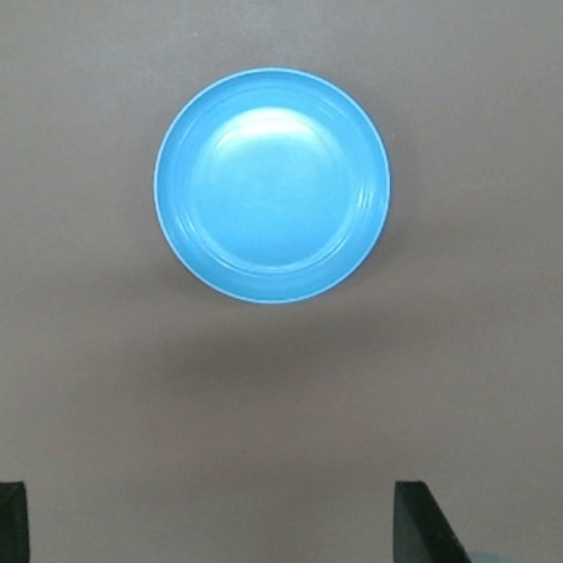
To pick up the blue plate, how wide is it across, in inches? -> about 7.7 inches
